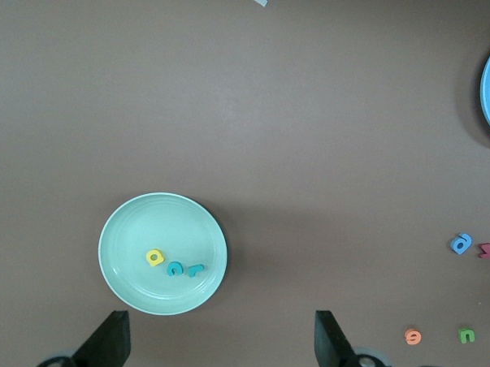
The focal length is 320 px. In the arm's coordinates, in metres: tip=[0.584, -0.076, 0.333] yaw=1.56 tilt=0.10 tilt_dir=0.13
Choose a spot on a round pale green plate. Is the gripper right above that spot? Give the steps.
Round pale green plate: at (167, 222)
Where the gripper would land: (233, 198)
Offset right in the image ≈ -0.106 m
Offset up in the image ≈ -0.037 m
Image right, in the arm's axes = (cos(yaw), sin(yaw)) = (cos(1.56), sin(1.56)) = (0.011, 1.000)
Image up, in the arm's axes = (-sin(yaw), cos(yaw)) = (-1.000, 0.011)
Move = offset right * image right + offset up * image up = -0.106 * (0.011, 1.000) + (-0.037) * (-1.000, 0.011) = (0.036, -0.106) m
New position = tip + move = (0.584, -0.076) + (0.036, -0.106) = (0.620, -0.182) m
Length of the move = sqrt(0.036^2 + (-0.106)^2) = 0.112 m
Lined up (within 0.02 m)? 0.112 >= 0.02, so no
